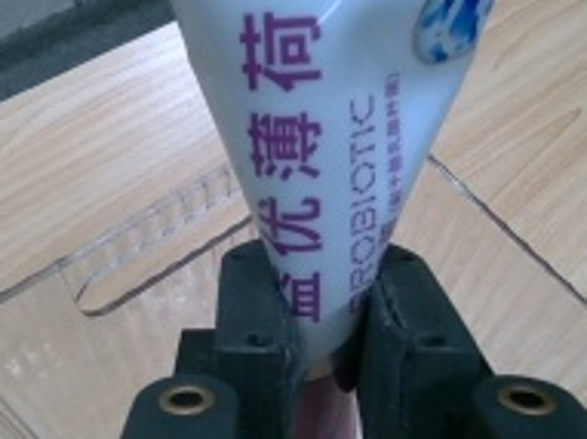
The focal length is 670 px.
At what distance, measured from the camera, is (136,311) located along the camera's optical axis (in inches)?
6.06

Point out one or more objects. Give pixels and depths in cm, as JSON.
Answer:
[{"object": "white-and-purple tube", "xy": [336, 87], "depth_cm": 6.7}]

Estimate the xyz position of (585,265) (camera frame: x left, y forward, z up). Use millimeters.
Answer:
(-119, 281, -19)

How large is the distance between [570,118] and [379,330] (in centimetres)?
28.5

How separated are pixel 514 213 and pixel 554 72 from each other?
0.103 meters

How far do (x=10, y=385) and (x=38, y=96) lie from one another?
22.1cm

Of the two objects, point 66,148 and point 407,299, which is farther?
point 66,148

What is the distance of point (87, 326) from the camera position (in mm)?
144

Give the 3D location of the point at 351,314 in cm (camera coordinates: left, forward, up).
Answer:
(-0.8, 9.1, -1.3)

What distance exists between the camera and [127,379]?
0.559ft

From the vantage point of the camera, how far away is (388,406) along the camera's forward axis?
8.3 centimetres

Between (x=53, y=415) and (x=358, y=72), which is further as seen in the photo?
(x=53, y=415)

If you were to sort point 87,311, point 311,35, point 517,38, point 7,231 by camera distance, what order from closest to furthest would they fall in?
point 311,35, point 87,311, point 7,231, point 517,38

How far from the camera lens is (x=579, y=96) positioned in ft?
1.138

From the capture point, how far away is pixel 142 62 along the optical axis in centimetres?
34.5

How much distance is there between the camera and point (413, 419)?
0.079 meters

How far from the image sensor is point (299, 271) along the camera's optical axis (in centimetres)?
8.4
